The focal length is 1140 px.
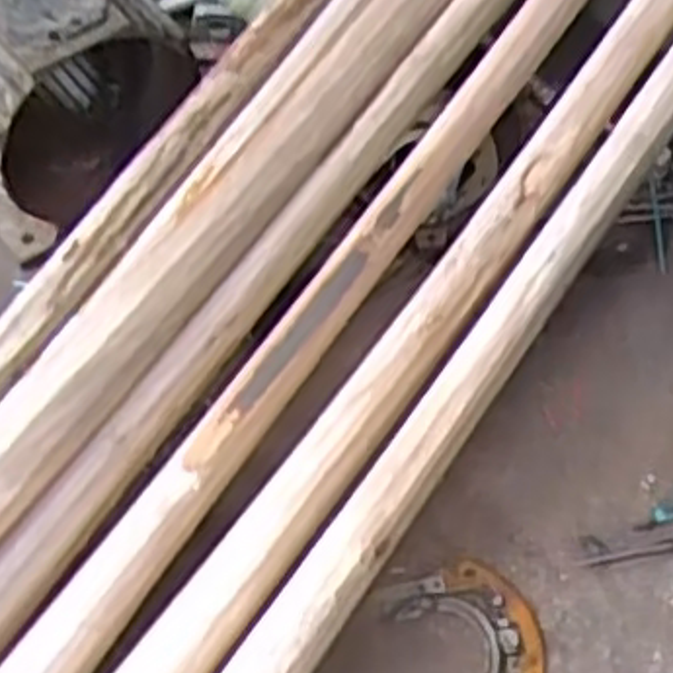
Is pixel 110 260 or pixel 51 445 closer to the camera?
pixel 51 445

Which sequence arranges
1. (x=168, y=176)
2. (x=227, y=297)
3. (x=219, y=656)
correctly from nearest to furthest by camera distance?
(x=219, y=656)
(x=227, y=297)
(x=168, y=176)

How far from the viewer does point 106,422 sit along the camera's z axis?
0.644 metres

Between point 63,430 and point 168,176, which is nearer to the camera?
point 63,430

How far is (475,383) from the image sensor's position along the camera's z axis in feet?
2.125

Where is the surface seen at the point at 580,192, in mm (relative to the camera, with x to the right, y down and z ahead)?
(146, -86, 672)

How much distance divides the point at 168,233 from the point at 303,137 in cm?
10.1

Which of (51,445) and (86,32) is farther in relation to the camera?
(86,32)

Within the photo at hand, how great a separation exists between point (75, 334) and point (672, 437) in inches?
15.36

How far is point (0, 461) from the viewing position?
0.602m

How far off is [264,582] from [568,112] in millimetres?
350

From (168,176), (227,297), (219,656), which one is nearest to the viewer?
(219,656)

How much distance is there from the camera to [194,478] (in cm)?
63.9

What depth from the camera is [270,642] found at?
596mm

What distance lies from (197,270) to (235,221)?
0.121 feet

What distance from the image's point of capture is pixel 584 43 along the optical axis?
78.3 centimetres

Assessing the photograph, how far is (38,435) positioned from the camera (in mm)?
614

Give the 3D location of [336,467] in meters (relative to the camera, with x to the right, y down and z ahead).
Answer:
(0.000, 0.077, 0.667)

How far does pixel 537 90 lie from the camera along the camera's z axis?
0.858 meters

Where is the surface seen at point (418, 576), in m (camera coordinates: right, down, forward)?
(0.051, 0.148, 0.697)

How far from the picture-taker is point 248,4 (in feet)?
3.025

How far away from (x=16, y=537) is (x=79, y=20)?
1.110 feet

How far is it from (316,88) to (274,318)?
0.147 m
